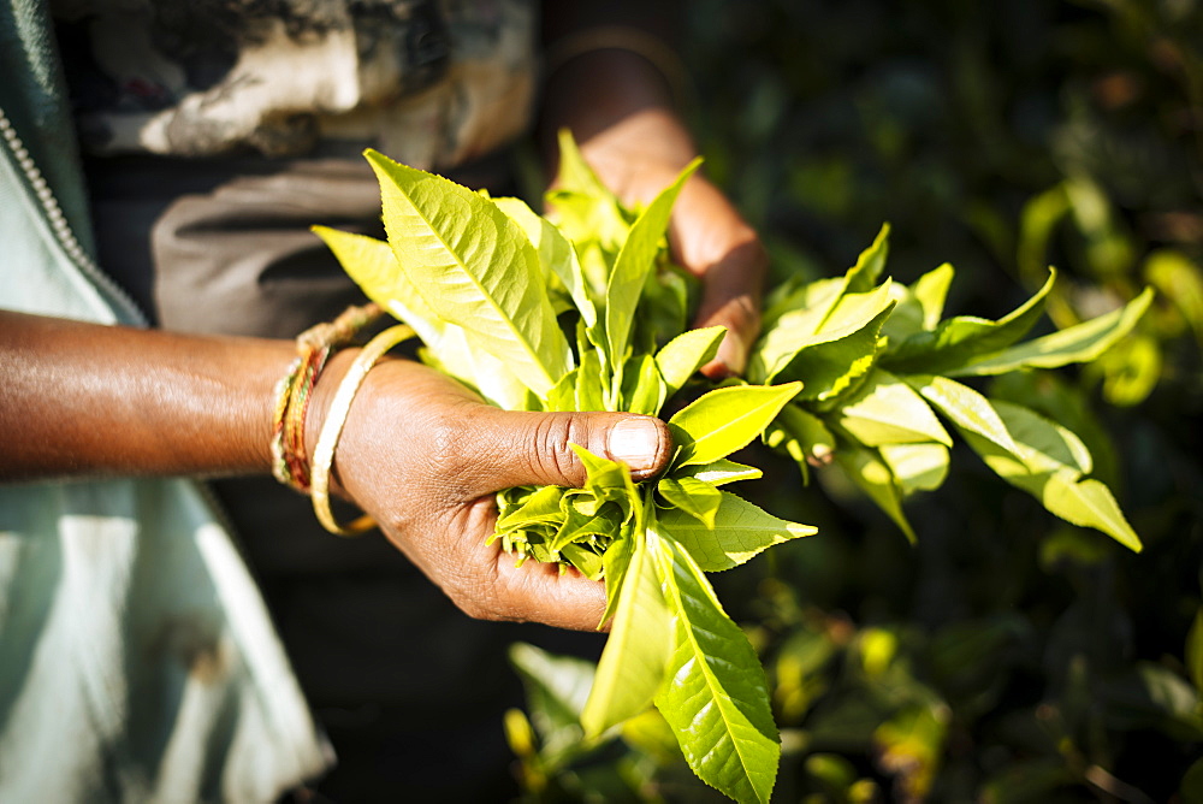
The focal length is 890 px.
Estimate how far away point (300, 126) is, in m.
0.42
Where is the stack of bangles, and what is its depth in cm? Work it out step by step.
Pixel: (337, 413)
Edges: (318, 519), (351, 307)
Size in the image = √((351 - 318)² + (519 - 307)²) = 215 px
True size ≈ 8.8 cm
Depth = focal length · true size / size in the image = 890 · 8.8 / 215 = 36.4 cm
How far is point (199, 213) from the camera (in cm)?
42.1
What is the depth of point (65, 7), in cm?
38.2
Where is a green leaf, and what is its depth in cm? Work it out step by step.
Pixel: (473, 271)
Edges: (372, 151), (559, 377)
Size in the image = √((559 - 372)² + (377 - 151)²) = 293 px
True size ≈ 10.5 cm
Depth = focal length · true size / size in the image = 890 · 10.5 / 293 = 31.9 cm
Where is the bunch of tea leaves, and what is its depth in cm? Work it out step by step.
Pixel: (924, 390)
Edges: (762, 336), (1137, 538)
Size in the image = √((1137 - 762)² + (538 - 336)²) = 426 px
True size ≈ 17.8 cm
Depth = focal length · true size / size in the image = 890 · 17.8 / 426 = 37.2 cm
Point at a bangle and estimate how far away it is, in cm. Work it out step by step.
Pixel: (338, 423)
Edges: (319, 521), (384, 331)
Size in the image = √((384 - 319)² + (521 - 331)²) = 201 px
True size ≈ 8.1 cm
Depth = focal length · true size / size in the image = 890 · 8.1 / 201 = 35.9 cm
